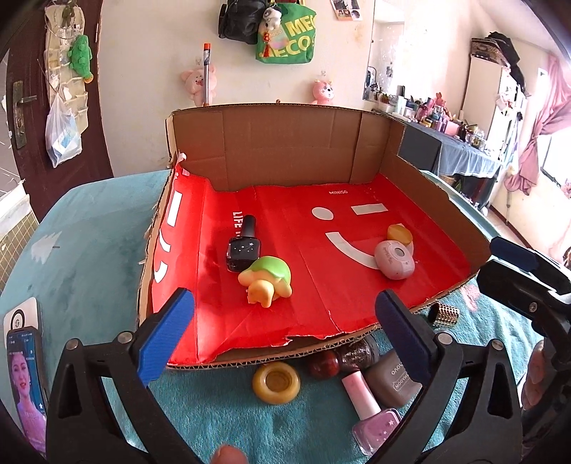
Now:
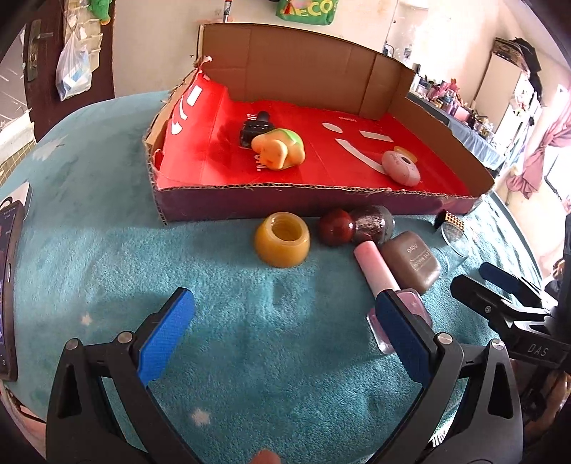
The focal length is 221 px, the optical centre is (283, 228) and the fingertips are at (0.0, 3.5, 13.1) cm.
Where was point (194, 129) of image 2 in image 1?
[179, 263]
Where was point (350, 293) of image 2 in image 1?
[338, 416]
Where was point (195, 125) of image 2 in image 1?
[180, 257]
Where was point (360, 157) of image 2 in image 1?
[351, 255]
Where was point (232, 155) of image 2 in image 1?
[222, 284]
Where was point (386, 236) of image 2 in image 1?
[373, 357]
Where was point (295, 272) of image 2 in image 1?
[290, 407]
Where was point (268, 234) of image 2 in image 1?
[262, 389]
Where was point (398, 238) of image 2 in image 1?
[384, 363]
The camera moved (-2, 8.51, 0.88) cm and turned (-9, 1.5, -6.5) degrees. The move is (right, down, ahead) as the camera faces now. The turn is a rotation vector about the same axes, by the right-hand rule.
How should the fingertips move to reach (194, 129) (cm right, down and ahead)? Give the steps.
Match in image 1: (179, 263)
Lens distortion: too large to triangulate
Estimated depth: about 18.1 cm
Right of the camera: about -8.4 cm
Down from the camera: about -9.3 cm
From the fingertips = (right, down, depth) - fingertips = (-8.4, -9.3, 18.1) - (0.0, 3.5, 13.1) = (-8.4, -12.8, 5.0) cm
Between the fingers? no
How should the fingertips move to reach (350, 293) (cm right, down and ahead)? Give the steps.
Match in image 1: (338, 416)
Lens distortion: too large to triangulate
Estimated depth: about 13.2 cm
Right of the camera: about 4.3 cm
Down from the camera: about 4.2 cm
From the fingertips = (right, down, depth) - fingertips = (4.3, 4.2, 13.2) - (0.0, 3.5, 13.1) = (4.3, 0.7, 0.1) cm
Between the fingers? maybe
